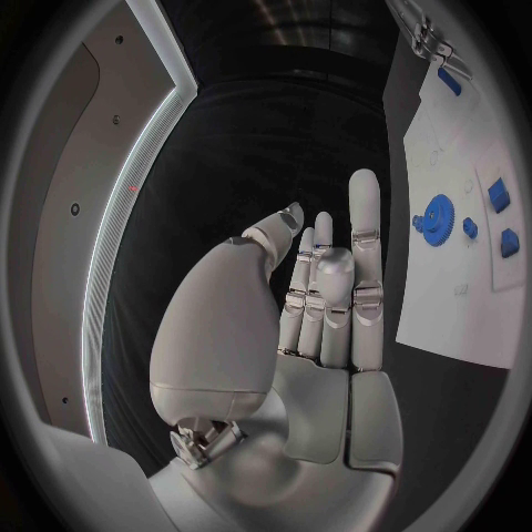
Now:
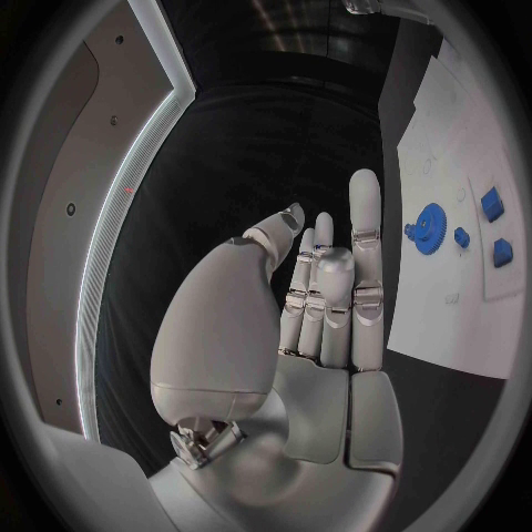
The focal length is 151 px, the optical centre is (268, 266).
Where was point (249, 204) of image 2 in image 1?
[254, 199]
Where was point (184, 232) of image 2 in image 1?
[188, 228]
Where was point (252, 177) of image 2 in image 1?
[256, 172]
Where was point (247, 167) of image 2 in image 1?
[251, 163]
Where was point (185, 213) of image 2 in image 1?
[189, 209]
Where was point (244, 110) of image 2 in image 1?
[247, 106]
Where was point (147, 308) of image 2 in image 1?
[152, 305]
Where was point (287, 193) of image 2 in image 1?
[292, 187]
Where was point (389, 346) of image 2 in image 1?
[397, 338]
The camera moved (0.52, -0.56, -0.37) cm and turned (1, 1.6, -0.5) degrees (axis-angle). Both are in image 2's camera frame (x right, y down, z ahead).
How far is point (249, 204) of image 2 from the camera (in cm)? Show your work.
In image 1: (254, 199)
Lens distortion: too large to triangulate
Depth by eye ≈ 62.3 cm
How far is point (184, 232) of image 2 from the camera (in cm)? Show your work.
In image 1: (188, 228)
Lens distortion: too large to triangulate
Depth by eye ≈ 69.2 cm
